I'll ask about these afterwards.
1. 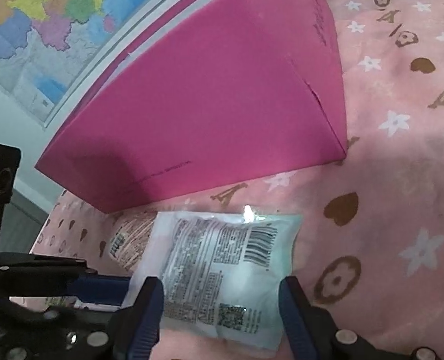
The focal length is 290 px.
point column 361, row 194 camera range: 12.5 centimetres.
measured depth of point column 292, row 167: 16.6 centimetres.
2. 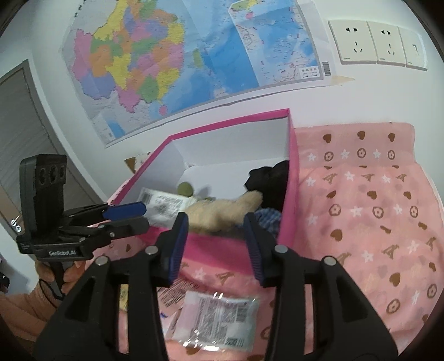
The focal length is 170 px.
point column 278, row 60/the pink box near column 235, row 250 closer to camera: The pink box near column 235, row 250.
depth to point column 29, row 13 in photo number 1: 42.5 centimetres.
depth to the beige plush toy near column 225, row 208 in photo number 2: 18.9 centimetres.
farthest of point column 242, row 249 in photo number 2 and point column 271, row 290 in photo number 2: Point column 271, row 290 in photo number 2.
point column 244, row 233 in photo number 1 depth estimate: 14.0 centimetres.
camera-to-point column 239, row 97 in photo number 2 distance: 33.8 centimetres.
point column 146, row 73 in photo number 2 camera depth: 37.8 centimetres.
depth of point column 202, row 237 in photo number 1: 14.8 centimetres.
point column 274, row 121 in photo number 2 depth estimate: 28.4 centimetres.
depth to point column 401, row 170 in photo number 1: 11.7 centimetres.
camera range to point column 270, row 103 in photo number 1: 13.2 centimetres.
